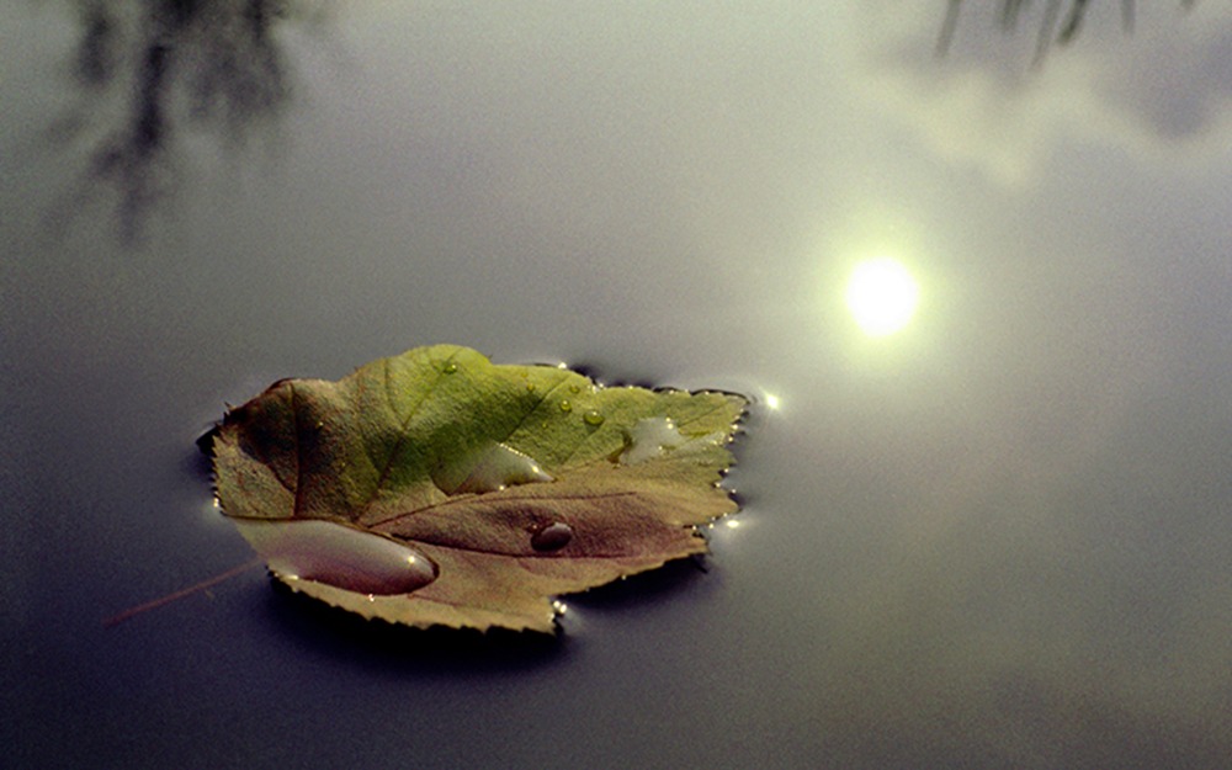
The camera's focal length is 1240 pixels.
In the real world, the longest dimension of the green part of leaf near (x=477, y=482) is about 6.9 cm.
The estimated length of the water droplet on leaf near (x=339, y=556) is 2.6 cm.
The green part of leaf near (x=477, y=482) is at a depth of 16.7 cm.
